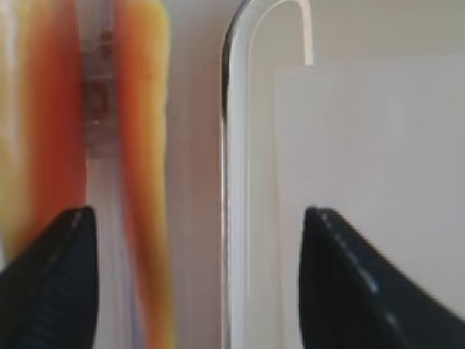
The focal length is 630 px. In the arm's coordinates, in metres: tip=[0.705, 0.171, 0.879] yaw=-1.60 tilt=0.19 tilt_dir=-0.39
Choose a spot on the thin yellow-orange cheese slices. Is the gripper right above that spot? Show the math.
Thin yellow-orange cheese slices: at (143, 192)
Going straight down, the gripper lands at: (177, 118)
Gap right in the image ≈ -0.011 m
Gap up in the image ≈ 0.009 m (measured parallel to the ground, though from here the point appears below the landing spot)
Image right, in the arm's axes = (cos(yaw), sin(yaw)) = (cos(-1.60), sin(-1.60)) = (-0.029, -1.000)
Image up, in the arm's axes = (-sin(yaw), cos(yaw)) = (1.000, -0.029)
Move = gap right * image right + gap up * image up = -0.011 * (-0.029, -1.000) + 0.009 * (1.000, -0.029) = (0.009, 0.011) m
New position = tip + move = (0.705, 0.171) + (0.009, 0.011) = (0.714, 0.182) m
Length of the move = sqrt(0.009^2 + 0.011^2) = 0.014 m
Lined up (within 0.02 m)? 0.014 < 0.02, so yes
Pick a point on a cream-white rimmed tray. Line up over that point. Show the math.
Cream-white rimmed tray: at (227, 192)
Going straight down, the gripper lands at: (177, 118)
Gap right in the image ≈ 0.017 m
Gap up in the image ≈ -0.026 m
Image right, in the arm's axes = (cos(yaw), sin(yaw)) = (cos(-1.60), sin(-1.60)) = (-0.029, -1.000)
Image up, in the arm's axes = (-sin(yaw), cos(yaw)) = (1.000, -0.029)
Move = gap right * image right + gap up * image up = 0.017 * (-0.029, -1.000) + (-0.026) * (1.000, -0.029) = (-0.026, -0.016) m
New position = tip + move = (0.705, 0.171) + (-0.026, -0.016) = (0.679, 0.155) m
Length of the move = sqrt((-0.026)^2 + (-0.016)^2) = 0.031 m
Already lined up (within 0.02 m)? 0.031 >= 0.02, so no
